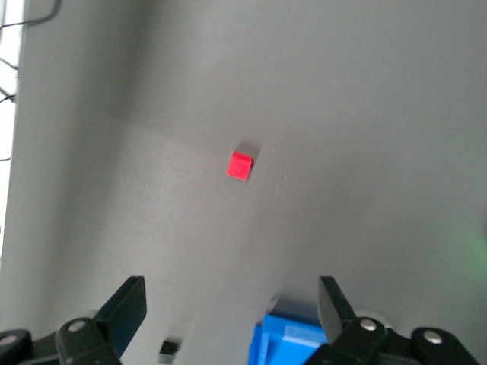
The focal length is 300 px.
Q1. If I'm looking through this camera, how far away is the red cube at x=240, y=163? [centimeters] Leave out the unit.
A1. 51.5

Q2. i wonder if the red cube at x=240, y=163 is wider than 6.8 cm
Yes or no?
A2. No

